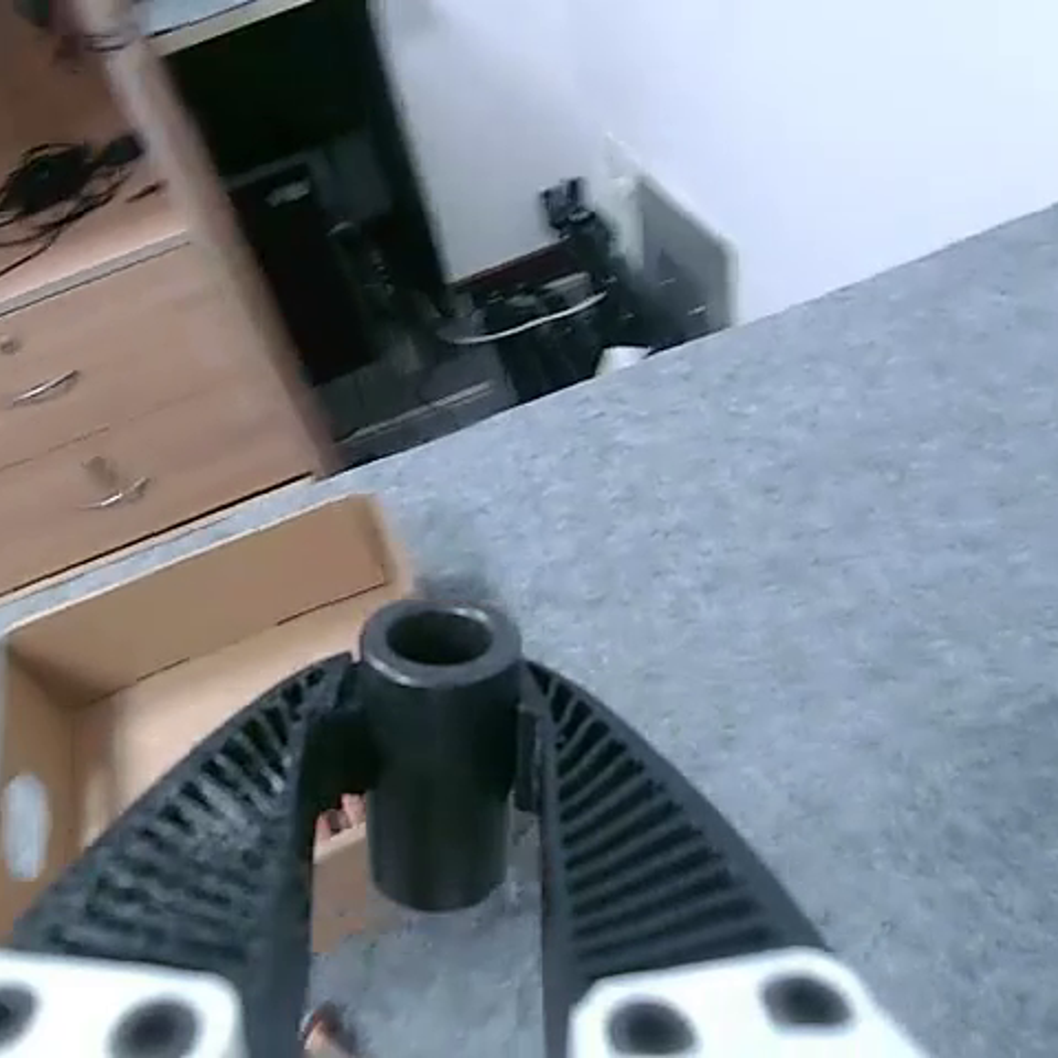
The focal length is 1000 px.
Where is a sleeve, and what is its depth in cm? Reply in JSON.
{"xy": [437, 752], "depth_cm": 12.0}
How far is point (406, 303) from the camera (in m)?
1.554
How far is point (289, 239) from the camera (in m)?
1.410
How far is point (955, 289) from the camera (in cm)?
54.7
